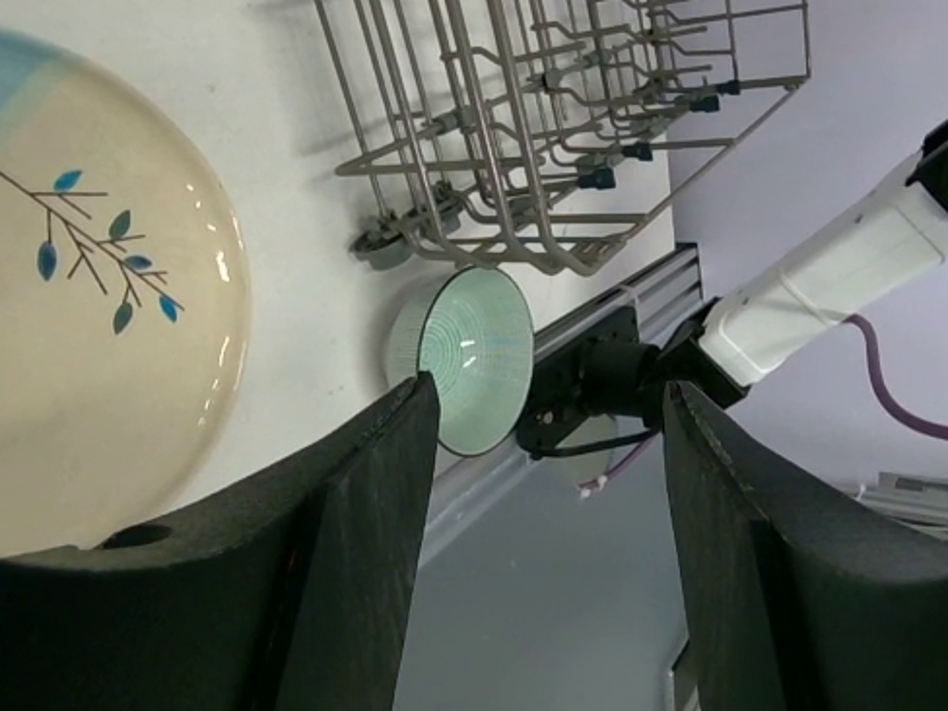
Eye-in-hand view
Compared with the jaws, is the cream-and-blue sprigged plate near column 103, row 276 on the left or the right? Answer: left
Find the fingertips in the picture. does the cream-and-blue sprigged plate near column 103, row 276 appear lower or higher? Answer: higher
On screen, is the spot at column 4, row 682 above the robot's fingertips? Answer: no
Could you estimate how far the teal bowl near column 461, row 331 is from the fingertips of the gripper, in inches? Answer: 13.0 inches
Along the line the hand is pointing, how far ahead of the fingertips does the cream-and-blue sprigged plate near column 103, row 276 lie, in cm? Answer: 11.9 centimetres
